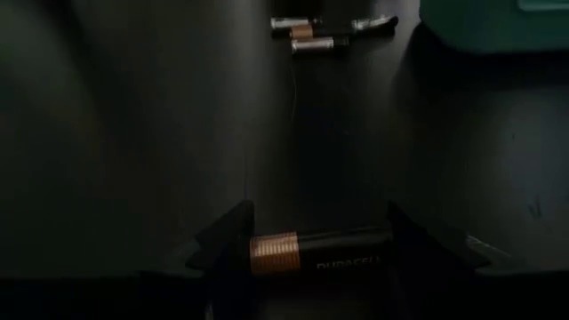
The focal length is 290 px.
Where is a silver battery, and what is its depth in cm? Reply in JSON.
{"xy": [321, 44], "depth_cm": 22.4}
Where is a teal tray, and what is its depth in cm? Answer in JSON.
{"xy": [483, 27], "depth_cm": 19.6}
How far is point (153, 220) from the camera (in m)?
0.127
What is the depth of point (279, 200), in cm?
13.3
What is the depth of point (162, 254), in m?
0.116
